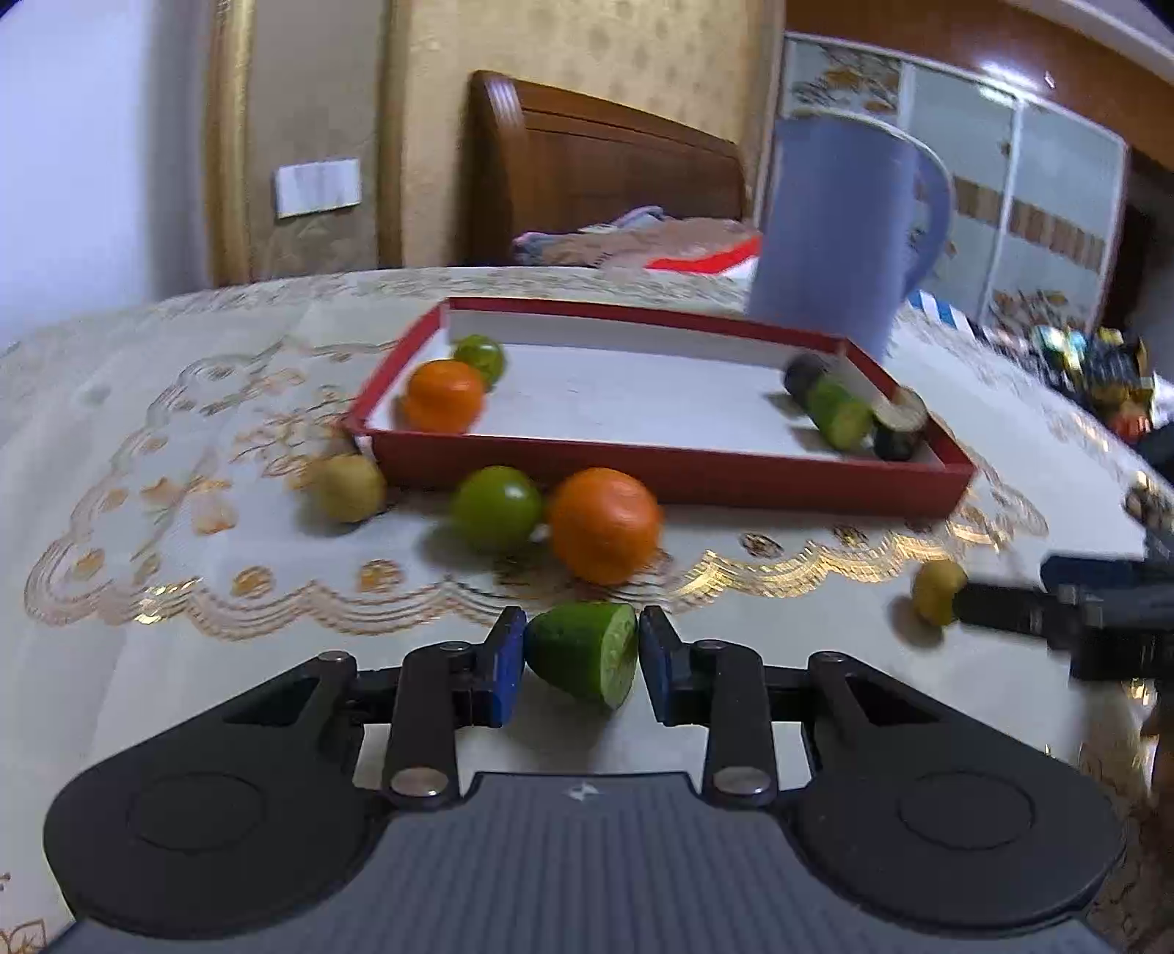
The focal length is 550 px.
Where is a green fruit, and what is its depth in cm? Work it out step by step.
Location: (580, 647)
Edges: (580, 602), (580, 699)
Size in the image = 699 − 602 = 97 px
Actual size ≈ 2.6 cm
Depth = focal length × actual size / size in the image = 550 × 2.6 / 97 = 14.7 cm
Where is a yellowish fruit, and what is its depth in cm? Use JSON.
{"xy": [939, 581], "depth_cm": 19.0}
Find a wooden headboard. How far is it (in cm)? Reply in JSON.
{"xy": [552, 160], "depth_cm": 118.4}
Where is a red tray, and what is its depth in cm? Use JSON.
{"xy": [670, 398], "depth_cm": 34.0}
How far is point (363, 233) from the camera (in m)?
0.909
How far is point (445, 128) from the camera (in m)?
0.985
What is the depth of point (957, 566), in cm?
19.2
